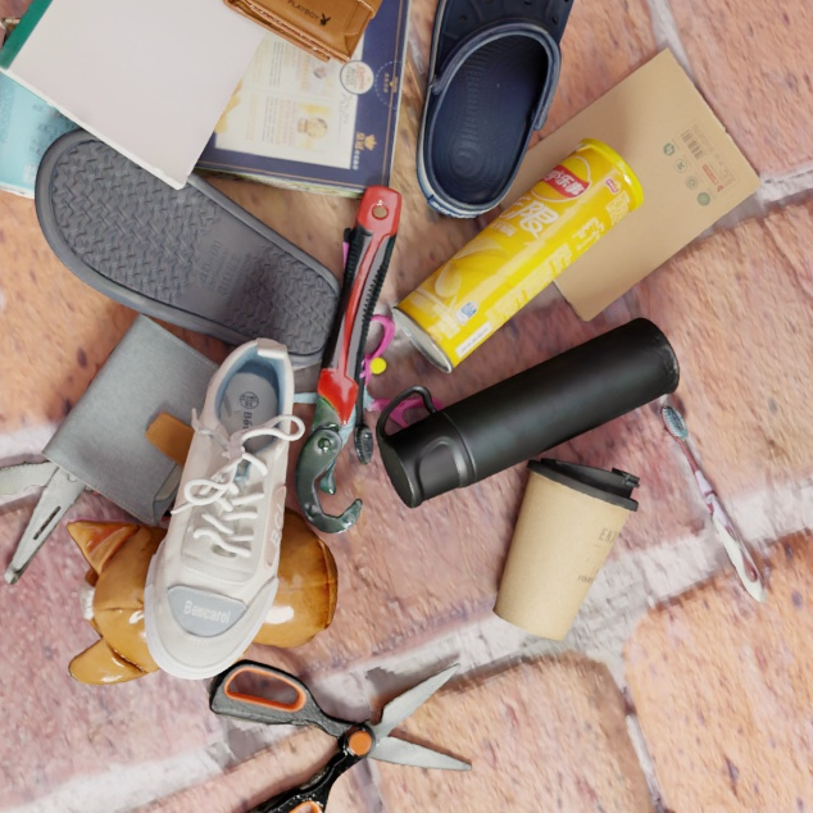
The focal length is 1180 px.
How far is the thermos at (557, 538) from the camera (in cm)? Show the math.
Edges: (588, 466), (546, 639)
True span across the line of sight: about 14.2 cm
Span in the image = sqrt((588 - 546)^2 + (639 - 466)^2) = 178 px
Distance = focal length * true span / span in the image = 1180 * 14.2 / 178 = 94.1 cm
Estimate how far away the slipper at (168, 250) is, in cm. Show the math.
Edges: (35, 190), (334, 312)
True span across the line of sight: about 24.5 cm
Span in the image = sqrt((334 - 35)^2 + (312 - 190)^2) = 323 px
Distance = focal length * true span / span in the image = 1180 * 24.5 / 323 = 89.5 cm
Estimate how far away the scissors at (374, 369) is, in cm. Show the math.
Edges: (392, 307), (297, 405)
True span across the line of sight: about 11.0 cm
Span in the image = sqrt((392 - 297)^2 + (405 - 307)^2) = 136 px
Distance = focal length * true span / span in the image = 1180 * 11.0 / 136 = 95.4 cm
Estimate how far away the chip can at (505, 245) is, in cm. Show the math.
Edges: (416, 348), (627, 164)
True span across the line of sight: about 22.4 cm
Span in the image = sqrt((627 - 416)^2 + (348 - 164)^2) = 280 px
Distance = focal length * true span / span in the image = 1180 * 22.4 / 280 = 94.4 cm
